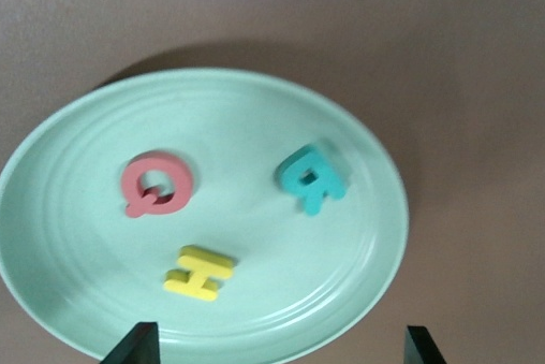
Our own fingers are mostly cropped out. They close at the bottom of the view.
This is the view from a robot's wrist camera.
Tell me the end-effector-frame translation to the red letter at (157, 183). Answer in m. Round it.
0.06 metres to the left / 0.06 metres up / 0.05 metres forward

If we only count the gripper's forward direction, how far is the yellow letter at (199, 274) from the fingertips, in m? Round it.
0.07 metres

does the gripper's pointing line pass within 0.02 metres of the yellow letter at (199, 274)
no

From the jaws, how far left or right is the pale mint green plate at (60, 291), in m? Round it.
0.12 metres to the left

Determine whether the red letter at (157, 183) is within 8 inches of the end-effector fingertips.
yes

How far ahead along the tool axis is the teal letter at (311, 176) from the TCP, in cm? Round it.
6 centimetres

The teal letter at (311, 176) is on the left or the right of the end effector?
right

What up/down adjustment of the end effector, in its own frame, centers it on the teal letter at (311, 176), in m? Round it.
0.06 metres up

